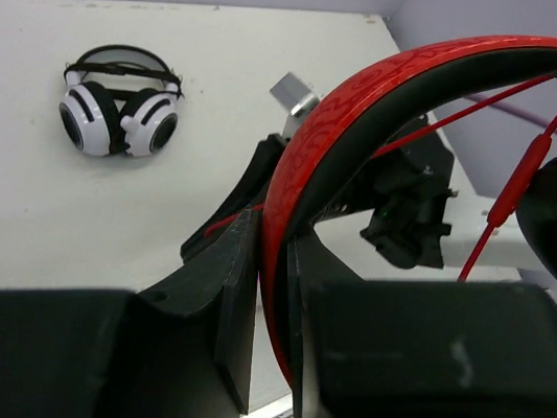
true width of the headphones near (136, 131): 14.1 centimetres
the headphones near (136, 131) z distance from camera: 53.5 centimetres
